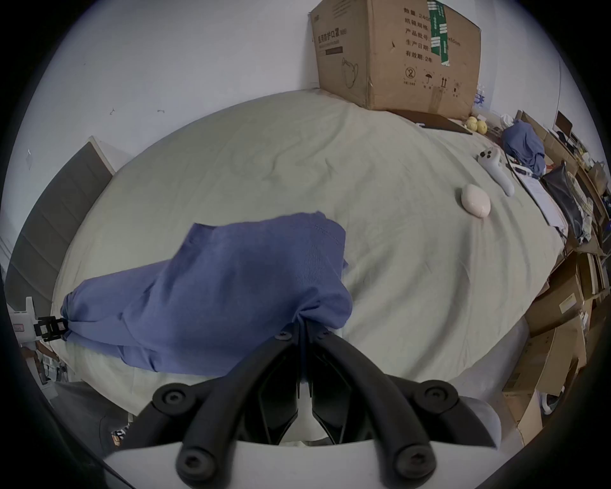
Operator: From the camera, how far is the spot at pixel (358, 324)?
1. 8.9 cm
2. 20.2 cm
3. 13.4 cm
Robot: 3
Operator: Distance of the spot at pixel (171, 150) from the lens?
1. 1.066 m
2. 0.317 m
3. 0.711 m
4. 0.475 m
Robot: 4
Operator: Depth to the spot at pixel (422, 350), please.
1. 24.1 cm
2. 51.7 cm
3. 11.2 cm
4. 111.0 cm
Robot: 3
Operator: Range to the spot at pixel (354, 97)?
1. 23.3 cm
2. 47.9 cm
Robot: 2
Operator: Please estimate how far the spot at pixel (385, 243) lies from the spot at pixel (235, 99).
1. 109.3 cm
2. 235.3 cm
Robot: 1
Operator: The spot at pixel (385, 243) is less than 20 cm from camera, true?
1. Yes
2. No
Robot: 1
